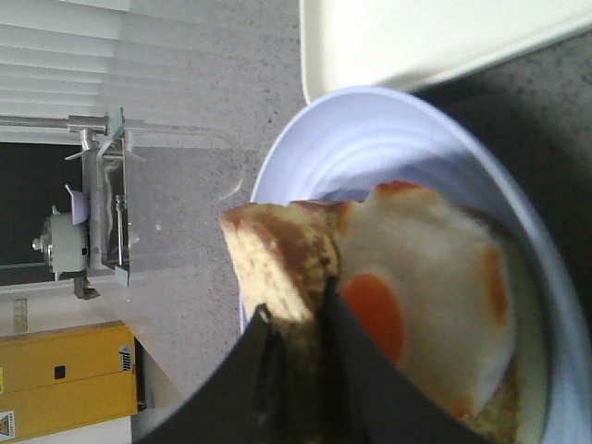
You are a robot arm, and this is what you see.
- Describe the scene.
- A pale round dish holds bread topped with a fried egg, and another piece of bread is in front of it, partly hidden by a blurry dark shape. The dish sits on a dark speckled surface beside a white, flat-looking object. Off to the left are a clear plastic-looking panel, a metallic object and something yellow.
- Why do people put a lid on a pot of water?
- To make it boil faster
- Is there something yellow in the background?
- Yes, there is something yellow at the lower left.
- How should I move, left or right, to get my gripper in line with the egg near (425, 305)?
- right
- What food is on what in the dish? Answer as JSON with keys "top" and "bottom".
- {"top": "fried egg", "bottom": "bread"}
